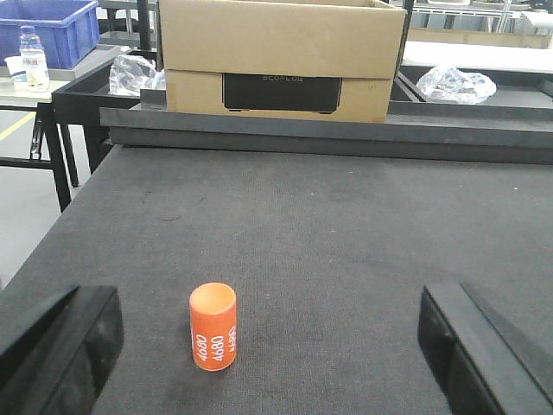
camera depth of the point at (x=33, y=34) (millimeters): 1207
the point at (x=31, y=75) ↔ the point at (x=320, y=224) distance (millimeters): 1011
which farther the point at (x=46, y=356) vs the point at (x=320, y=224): point at (x=320, y=224)
